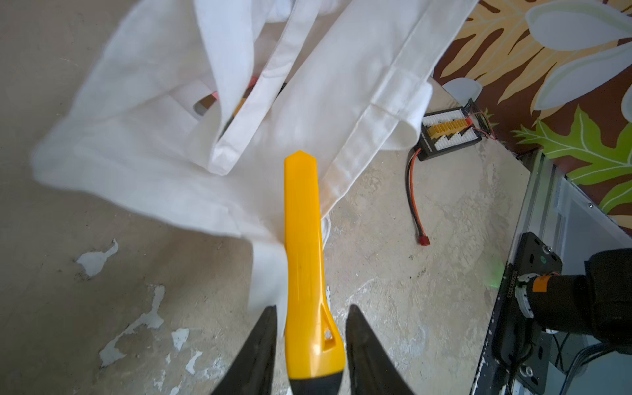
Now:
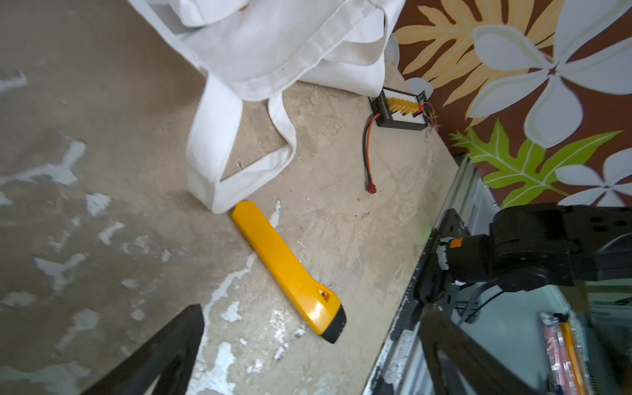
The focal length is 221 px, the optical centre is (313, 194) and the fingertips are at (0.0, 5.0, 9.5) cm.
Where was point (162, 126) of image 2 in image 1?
[216, 247]
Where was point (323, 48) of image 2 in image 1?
[351, 173]
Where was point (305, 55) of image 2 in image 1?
[333, 179]
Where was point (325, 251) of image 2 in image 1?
[383, 328]
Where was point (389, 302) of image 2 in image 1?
[463, 369]
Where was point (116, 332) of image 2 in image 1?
out of view
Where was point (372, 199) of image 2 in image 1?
[426, 252]
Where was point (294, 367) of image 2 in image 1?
out of view
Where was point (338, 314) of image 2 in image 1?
out of view
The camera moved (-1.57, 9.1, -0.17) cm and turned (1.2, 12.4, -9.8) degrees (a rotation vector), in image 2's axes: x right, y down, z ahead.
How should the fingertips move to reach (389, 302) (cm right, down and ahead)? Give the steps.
Match in image 1: (463, 369)
Lens distortion: small
With the camera's turn undone = (463, 369) rotated by (-1.2, -12.4, 9.8) degrees = (375, 376)
Shift in y = 376 - 302 = 74 px
Pixels from centre = 376 - 194 = 182 px
Depth = (focal length * move down - pixels from centre * move ahead) / shift = (221 * 9.1 - 182 * (-0.17)) / 74 = (2011.1 - (-30.94)) / 74 = 2042.04 / 74 = 27.6 cm
Right of the camera ≈ 9.4 cm
Down from the camera ≈ 12.7 cm
From the fingertips = (right, down, depth) - fingertips = (9.4, 12.7, 27.6) - (0.0, 5.0, 9.5) = (9.4, 7.7, 18.1) cm
Between the fingers? no
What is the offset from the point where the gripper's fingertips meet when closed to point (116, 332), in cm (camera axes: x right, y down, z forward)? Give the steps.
Match in image 1: out of view, so can't triangulate
Depth ≈ 14.9 cm
Right of the camera ≈ -13.3 cm
Down from the camera ≈ 8.7 cm
From the fingertips = (right, down, depth) - fingertips = (-13.3, 8.7, 14.9) - (0.0, 5.0, 9.5) = (-13.3, 3.7, 5.4) cm
Between the fingers? no
